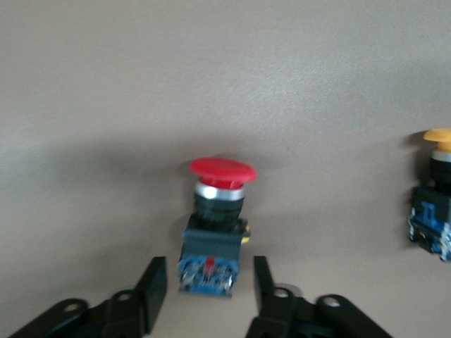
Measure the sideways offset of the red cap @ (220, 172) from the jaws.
About 0.7 cm to the right.
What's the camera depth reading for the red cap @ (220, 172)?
I'd say 14.8 cm.
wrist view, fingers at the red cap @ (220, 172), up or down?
In the picture, up.
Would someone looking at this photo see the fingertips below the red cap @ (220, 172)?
Yes.
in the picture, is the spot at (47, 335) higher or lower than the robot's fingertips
The spot at (47, 335) is lower in the picture.
